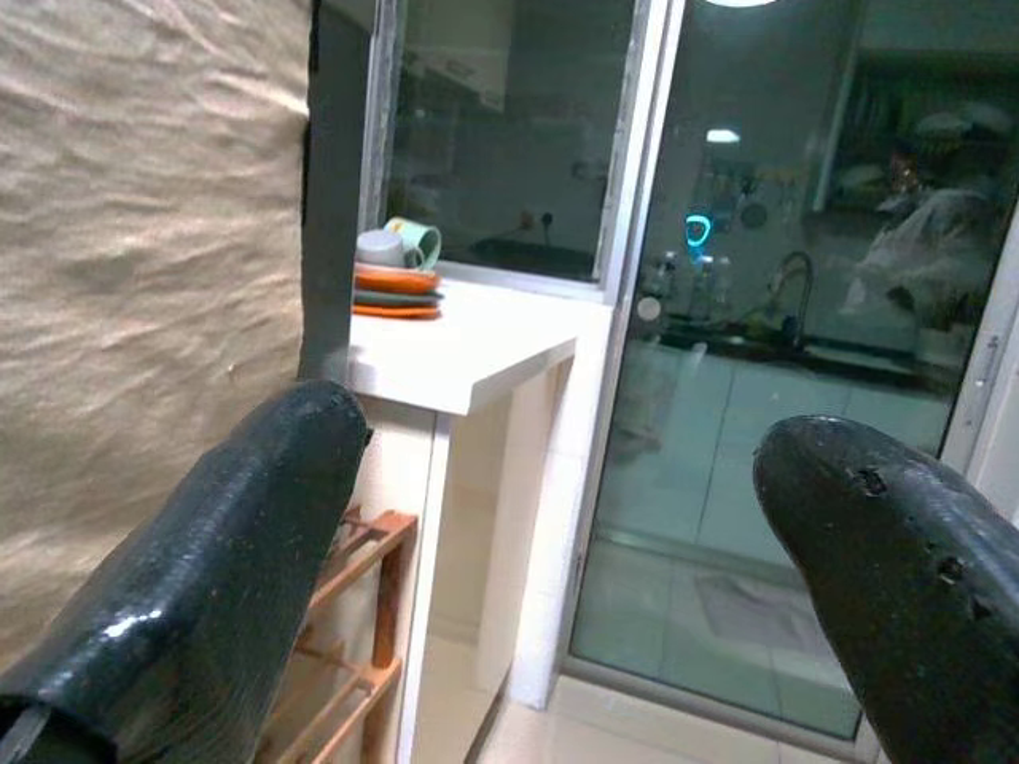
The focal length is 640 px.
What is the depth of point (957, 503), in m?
0.07
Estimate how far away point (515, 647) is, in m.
1.17
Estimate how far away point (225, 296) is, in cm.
37.1
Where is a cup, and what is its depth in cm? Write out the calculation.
Pixel: (422, 239)
Opposite edges: (406, 264), (417, 222)
Apparent size = sqrt((417 - 406)**2 + (264 - 222)**2) = 43 px
Real size ~ 6.5 cm
Distance from the camera = focal length * real size / apparent size = 640 * 6.5 / 43 = 96.7 cm
